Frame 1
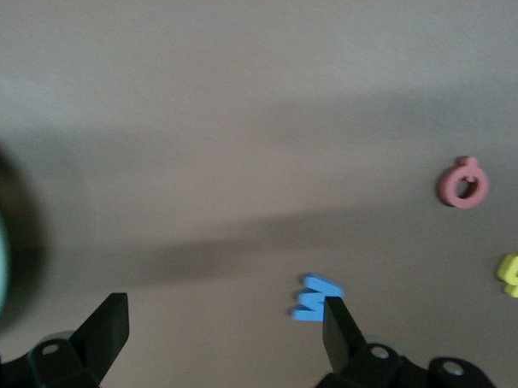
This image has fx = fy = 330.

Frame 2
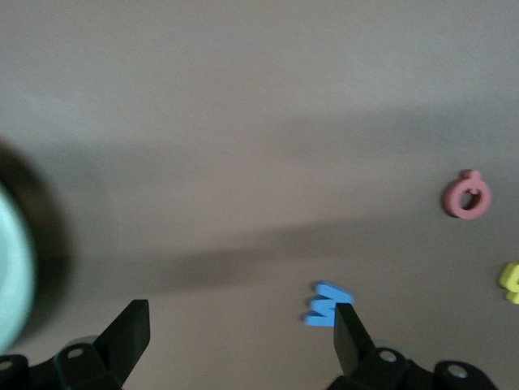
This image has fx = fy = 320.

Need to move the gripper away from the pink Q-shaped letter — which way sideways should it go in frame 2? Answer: left
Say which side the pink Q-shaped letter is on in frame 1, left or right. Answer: right
